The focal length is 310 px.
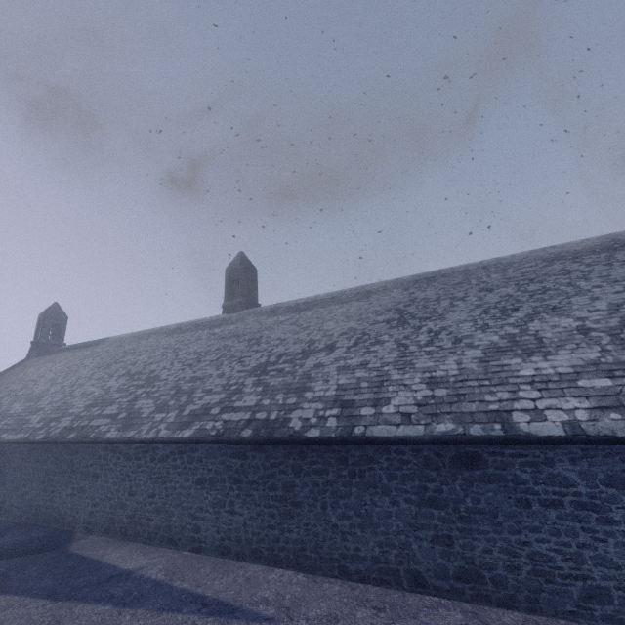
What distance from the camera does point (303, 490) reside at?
7566 millimetres

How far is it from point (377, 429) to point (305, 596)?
3.53m

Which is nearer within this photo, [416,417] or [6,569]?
[416,417]

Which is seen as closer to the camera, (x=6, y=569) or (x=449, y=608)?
(x=449, y=608)

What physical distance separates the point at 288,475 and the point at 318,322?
22.4 feet

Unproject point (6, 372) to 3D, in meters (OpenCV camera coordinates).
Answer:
(-22.93, 4.50, 23.41)

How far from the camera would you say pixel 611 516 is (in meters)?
5.26

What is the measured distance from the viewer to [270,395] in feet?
31.8

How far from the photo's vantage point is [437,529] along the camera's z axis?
6242mm

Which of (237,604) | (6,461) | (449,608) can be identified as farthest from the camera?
(6,461)

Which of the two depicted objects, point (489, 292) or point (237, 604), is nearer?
point (237, 604)

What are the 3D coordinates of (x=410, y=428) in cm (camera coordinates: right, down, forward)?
(216, 255, 688)

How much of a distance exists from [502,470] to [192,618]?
21.0ft

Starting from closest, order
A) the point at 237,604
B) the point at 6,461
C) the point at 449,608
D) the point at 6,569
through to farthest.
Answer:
the point at 449,608 < the point at 237,604 < the point at 6,569 < the point at 6,461

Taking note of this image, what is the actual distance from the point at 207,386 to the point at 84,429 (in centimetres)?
496

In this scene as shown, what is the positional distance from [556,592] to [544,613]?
0.42m

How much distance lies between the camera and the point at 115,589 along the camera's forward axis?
22.4 feet

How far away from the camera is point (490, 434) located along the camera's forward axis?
6.12 meters

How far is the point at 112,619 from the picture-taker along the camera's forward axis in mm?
5828

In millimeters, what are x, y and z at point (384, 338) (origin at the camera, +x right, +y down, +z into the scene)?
(2403, 866, 10461)

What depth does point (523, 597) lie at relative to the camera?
5480 millimetres

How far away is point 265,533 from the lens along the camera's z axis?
771 cm

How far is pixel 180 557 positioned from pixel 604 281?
14.1 meters
